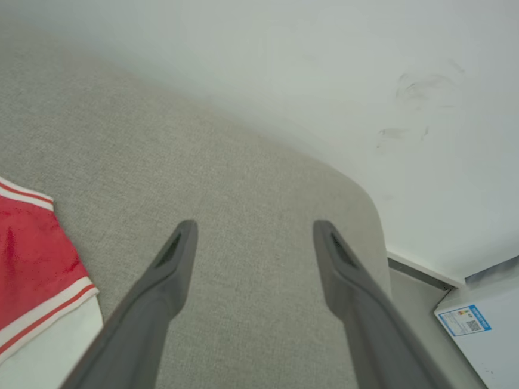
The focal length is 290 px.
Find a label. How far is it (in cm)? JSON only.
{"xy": [465, 323], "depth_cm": 78.4}
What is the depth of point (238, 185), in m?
0.350
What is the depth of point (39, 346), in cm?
19.4
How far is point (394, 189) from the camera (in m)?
0.659
